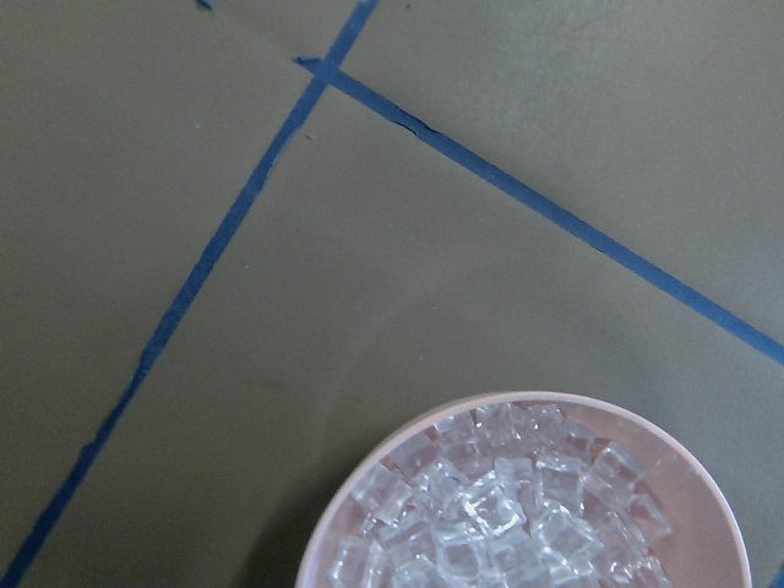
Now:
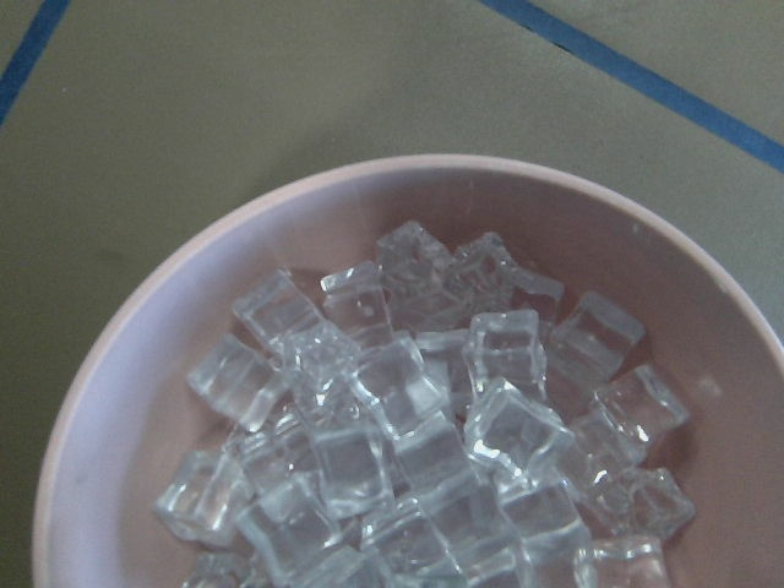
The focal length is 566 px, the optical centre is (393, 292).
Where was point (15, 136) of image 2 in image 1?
[209, 298]
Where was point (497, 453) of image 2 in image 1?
[553, 551]
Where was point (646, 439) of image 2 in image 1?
[644, 541]
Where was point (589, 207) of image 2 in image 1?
[622, 419]
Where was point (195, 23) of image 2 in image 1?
[341, 223]
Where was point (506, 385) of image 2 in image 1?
[561, 508]
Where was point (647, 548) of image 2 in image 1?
out of view
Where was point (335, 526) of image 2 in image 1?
out of view
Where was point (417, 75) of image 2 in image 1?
[494, 265]
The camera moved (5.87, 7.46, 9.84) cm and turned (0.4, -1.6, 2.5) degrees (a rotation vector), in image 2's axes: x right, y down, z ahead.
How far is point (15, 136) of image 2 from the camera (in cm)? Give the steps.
Same point in image 1: (209, 298)
Lens distortion: small
Corrected for the turn = (209, 298) rotated by (-0.4, 1.6, -2.5) degrees = (227, 309)
Parallax in x = 227 - 15 = 212 px
Pixels from centre = 227 - 393 = -166 px
Depth = (focal length * move right - pixels from centre * move ahead) / parallax = (566 * 5.87 - (-166) * 9.84) / 212 = (3322.42 - (-1633.44)) / 212 = 4955.86 / 212 = 23.4 cm
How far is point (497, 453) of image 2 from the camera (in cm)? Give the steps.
Same point in image 1: (553, 551)
Lens distortion: small
Corrected for the turn = (553, 551) rotated by (-0.4, 1.6, -2.5) degrees = (582, 550)
Parallax in y = 550 - 453 = 97 px
Pixels from centre = 550 - 292 = 258 px
Depth = (focal length * move down - pixels from centre * move ahead) / parallax = (566 * 7.46 - 258 * 9.84) / 97 = (4222.36 - 2538.72) / 97 = 1683.64 / 97 = 17.4 cm
